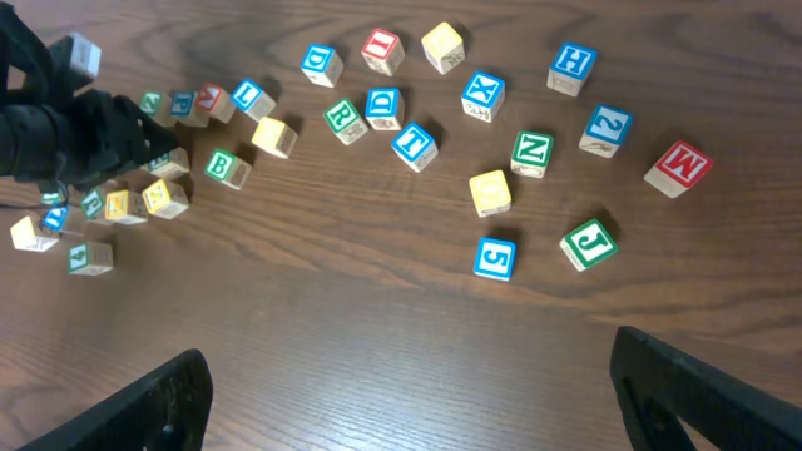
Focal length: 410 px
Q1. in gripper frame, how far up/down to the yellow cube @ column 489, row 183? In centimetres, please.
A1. down: 4.3

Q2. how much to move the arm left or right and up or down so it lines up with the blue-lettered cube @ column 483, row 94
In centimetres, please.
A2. right: 7.6, up: 2.4

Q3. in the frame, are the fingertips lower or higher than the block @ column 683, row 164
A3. lower

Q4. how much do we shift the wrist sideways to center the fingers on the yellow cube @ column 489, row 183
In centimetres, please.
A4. right: 7.8

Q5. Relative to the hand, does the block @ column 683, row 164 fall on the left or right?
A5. right

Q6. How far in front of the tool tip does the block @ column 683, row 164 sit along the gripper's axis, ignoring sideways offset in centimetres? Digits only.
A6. 23.8

